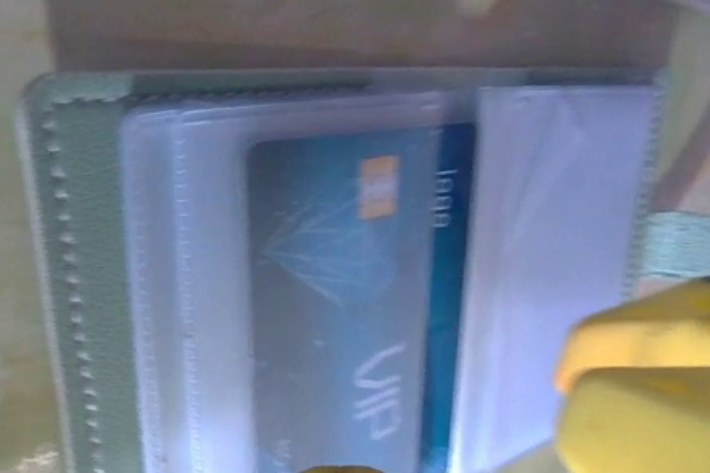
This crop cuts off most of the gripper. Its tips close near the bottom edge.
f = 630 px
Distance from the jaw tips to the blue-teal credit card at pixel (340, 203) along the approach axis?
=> 3.0 centimetres
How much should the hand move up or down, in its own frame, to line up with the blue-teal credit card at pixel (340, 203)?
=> 3.0 centimetres up
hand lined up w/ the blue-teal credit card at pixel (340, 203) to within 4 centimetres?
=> Yes
